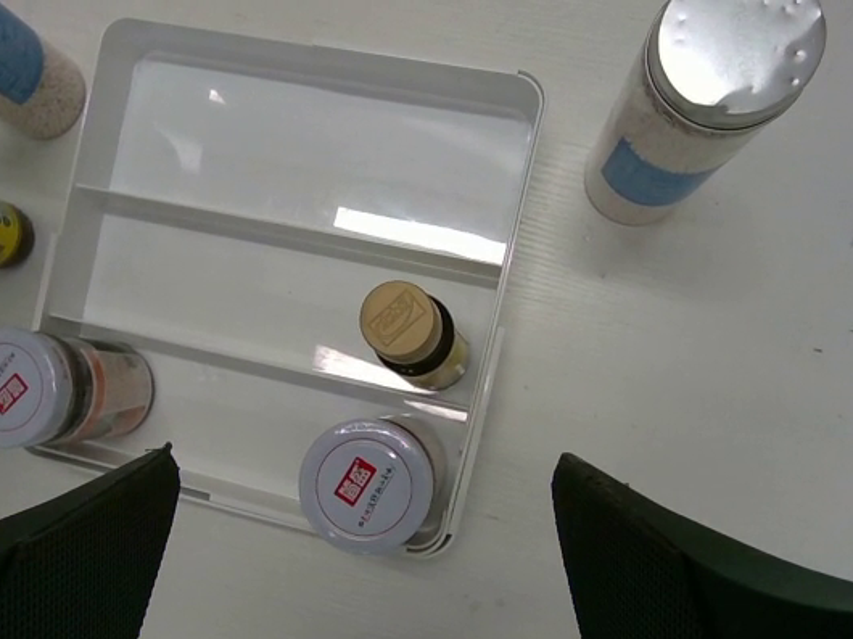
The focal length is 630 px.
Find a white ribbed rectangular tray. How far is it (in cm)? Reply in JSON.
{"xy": [258, 181], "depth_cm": 39.2}
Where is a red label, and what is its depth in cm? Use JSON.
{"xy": [359, 475], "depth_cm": 28.4}
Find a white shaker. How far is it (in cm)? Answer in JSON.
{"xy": [723, 65], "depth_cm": 22.2}
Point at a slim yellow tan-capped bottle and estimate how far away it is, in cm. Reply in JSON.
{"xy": [409, 329], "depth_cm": 22.6}
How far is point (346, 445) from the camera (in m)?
0.286
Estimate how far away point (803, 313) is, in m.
0.355
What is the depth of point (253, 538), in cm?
40.1
